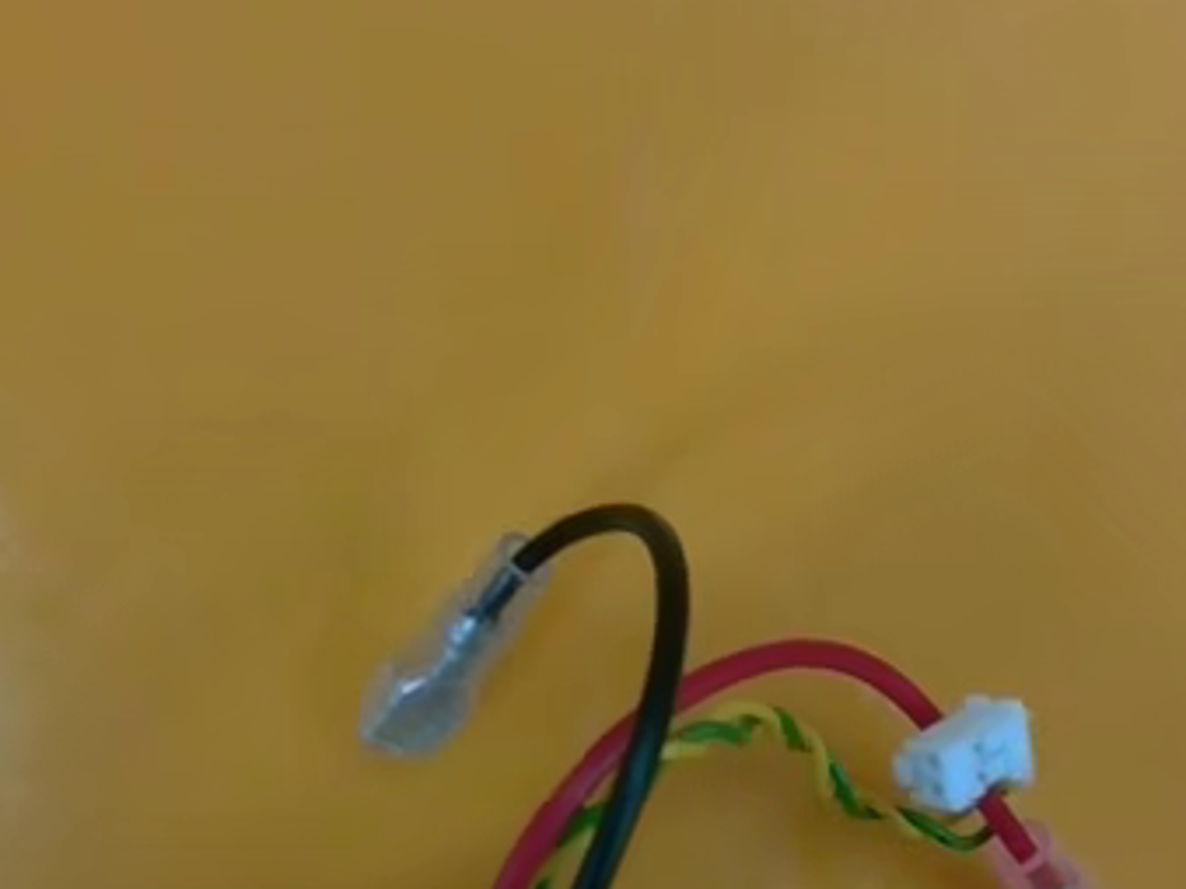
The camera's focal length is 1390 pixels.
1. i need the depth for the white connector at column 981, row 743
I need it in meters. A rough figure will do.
0.11 m
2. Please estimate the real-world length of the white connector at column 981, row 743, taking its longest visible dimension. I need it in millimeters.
11 mm
